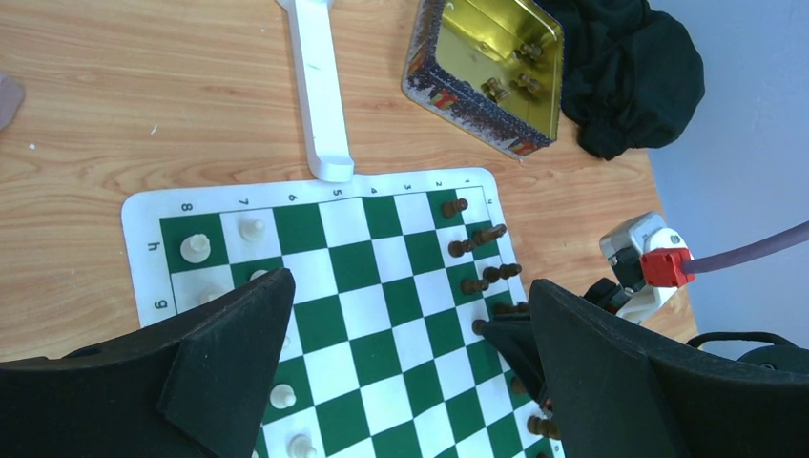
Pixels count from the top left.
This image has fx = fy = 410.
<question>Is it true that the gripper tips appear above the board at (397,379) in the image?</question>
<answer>yes</answer>
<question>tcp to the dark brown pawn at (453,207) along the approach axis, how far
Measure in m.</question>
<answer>0.187 metres</answer>
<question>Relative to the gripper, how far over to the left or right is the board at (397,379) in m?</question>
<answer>0.012 metres left</answer>
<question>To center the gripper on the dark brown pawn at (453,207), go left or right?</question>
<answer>right</answer>
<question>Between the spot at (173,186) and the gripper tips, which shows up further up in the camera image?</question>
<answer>the spot at (173,186)</answer>
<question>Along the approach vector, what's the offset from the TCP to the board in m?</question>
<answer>0.042 metres</answer>
